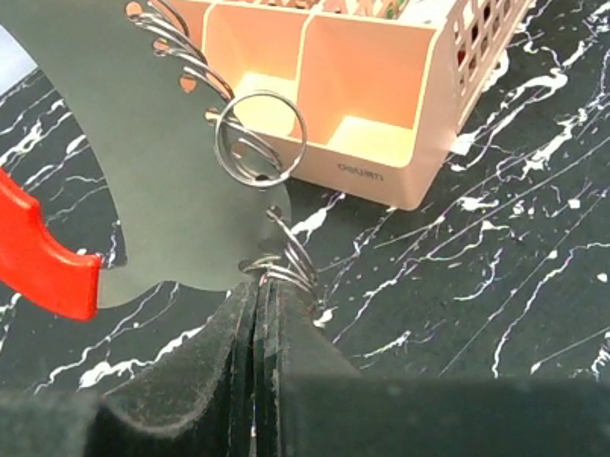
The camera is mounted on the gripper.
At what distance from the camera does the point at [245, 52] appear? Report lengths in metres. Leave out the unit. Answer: 0.424
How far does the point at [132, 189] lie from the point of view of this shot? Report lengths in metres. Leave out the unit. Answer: 0.153
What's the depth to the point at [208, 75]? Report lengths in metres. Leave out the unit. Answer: 0.145
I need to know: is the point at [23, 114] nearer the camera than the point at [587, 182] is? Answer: no
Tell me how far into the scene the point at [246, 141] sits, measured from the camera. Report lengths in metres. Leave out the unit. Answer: 0.152
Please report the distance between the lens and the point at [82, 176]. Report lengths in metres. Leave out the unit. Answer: 0.474
